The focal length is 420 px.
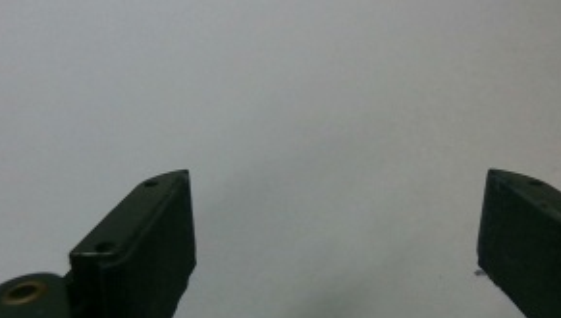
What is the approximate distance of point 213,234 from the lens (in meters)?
0.17

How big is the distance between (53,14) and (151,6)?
0.211 feet

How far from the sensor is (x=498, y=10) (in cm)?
23.8

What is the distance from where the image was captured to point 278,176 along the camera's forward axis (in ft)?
0.60

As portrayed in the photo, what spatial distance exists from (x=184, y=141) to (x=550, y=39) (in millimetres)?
201

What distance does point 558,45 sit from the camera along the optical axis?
21.6 cm

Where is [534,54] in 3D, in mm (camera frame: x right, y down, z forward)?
(134, -55, 213)

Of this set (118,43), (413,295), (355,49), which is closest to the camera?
(413,295)

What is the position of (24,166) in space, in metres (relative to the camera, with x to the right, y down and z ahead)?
(-0.119, 0.004, 0.200)

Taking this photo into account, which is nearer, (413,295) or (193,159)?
(413,295)

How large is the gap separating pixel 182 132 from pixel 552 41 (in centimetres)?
20.1

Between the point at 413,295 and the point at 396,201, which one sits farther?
the point at 396,201

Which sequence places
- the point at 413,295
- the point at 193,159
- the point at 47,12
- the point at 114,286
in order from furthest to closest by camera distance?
1. the point at 47,12
2. the point at 193,159
3. the point at 413,295
4. the point at 114,286

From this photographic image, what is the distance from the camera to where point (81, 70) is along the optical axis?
9.45 inches

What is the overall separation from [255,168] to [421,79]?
0.10 metres

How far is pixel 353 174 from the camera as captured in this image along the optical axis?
179 mm

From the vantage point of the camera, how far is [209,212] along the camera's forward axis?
0.17 metres

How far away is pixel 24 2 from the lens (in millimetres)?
289

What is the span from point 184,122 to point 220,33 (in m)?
0.07

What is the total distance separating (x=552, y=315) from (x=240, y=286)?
10.5cm

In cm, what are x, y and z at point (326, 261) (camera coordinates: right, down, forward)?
(1.8, 3.9, 15.6)

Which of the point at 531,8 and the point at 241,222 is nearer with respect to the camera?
the point at 241,222

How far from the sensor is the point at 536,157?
0.572ft
